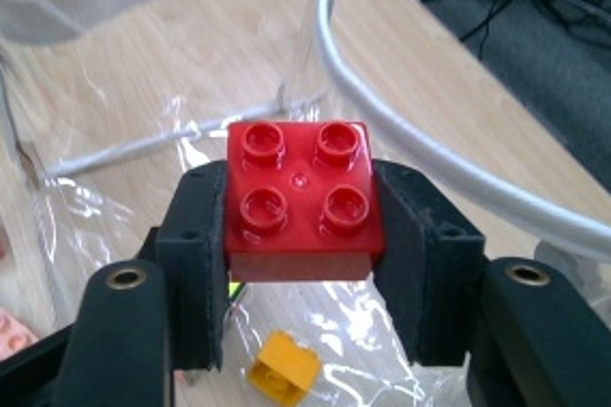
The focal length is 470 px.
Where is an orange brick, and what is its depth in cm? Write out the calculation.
Pixel: (286, 365)
Edges: (257, 352), (309, 386)
Span in pixels = √((309 − 257)² + (386 − 352)²) = 62 px
Actual span ≈ 3.1 cm
Depth = focal length × actual span / span in pixels = 470 × 3.1 / 62 = 23.5 cm
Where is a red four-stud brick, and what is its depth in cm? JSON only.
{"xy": [299, 198], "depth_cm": 9.7}
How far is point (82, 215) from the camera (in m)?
0.310
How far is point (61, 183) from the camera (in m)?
0.321
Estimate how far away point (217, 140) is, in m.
0.357
